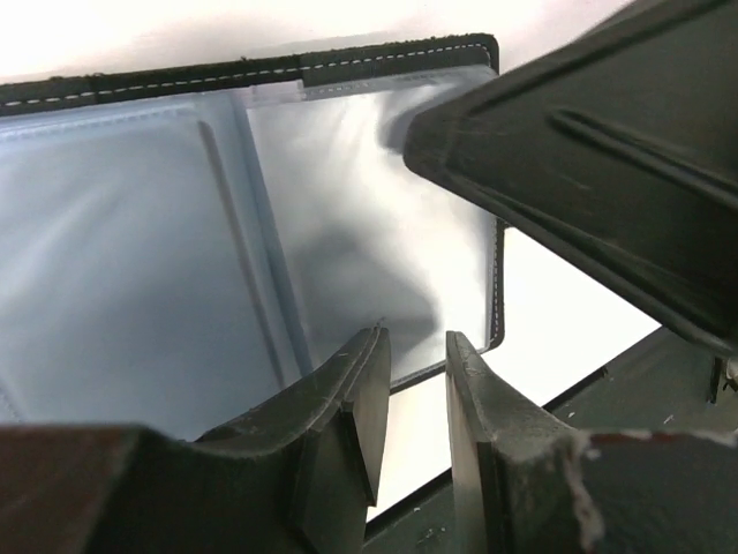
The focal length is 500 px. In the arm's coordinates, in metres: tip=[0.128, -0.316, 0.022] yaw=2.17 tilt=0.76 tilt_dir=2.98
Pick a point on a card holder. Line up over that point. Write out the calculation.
Card holder: at (181, 233)
Where the gripper would land: (400, 326)
Error right in the picture: about -0.058 m
Error up in the picture: about 0.041 m
Picture right, in the arm's axes = (cos(yaw), sin(yaw)) = (cos(2.17), sin(2.17)) = (-0.564, 0.826)
Picture up, in the arm's axes = (-sin(yaw), cos(yaw)) = (-0.826, -0.564)
Move = error right * picture right + error up * picture up = -0.058 * (-0.564, 0.826) + 0.041 * (-0.826, -0.564) = (-0.001, -0.071) m
Target = tip + move = (0.128, -0.316) + (-0.001, -0.071) = (0.127, -0.387) m
Length of the move = sqrt((-0.001)^2 + (-0.071)^2) = 0.071 m
Lined up before the move (within 0.02 m)? 0.071 >= 0.02, so no
